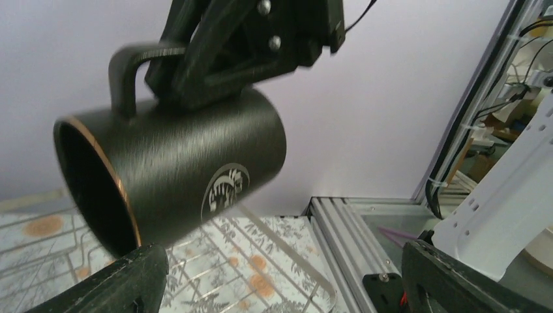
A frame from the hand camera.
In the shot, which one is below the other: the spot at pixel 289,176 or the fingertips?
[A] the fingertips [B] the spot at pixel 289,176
A

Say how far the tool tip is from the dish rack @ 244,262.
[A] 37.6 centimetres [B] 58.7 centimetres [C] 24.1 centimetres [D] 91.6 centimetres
A

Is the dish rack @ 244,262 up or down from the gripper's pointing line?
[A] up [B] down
B

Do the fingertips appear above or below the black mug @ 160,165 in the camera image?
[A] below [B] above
A

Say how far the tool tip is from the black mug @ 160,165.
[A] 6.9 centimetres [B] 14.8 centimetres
A

